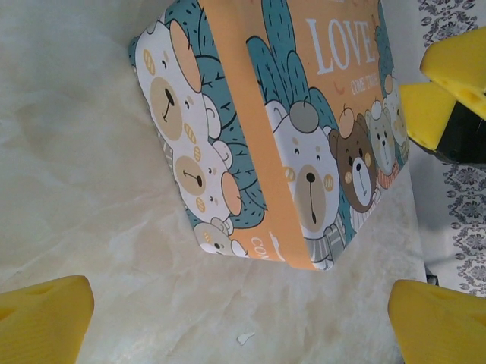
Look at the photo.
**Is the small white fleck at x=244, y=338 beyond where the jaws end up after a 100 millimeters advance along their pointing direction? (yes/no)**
no

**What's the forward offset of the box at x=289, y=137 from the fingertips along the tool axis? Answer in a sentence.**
The forward distance from the fingertips along the gripper's pointing direction to the box at x=289, y=137 is 4.0 centimeters.

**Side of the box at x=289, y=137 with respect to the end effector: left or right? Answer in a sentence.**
In this image, the box at x=289, y=137 sits on the gripper's right.

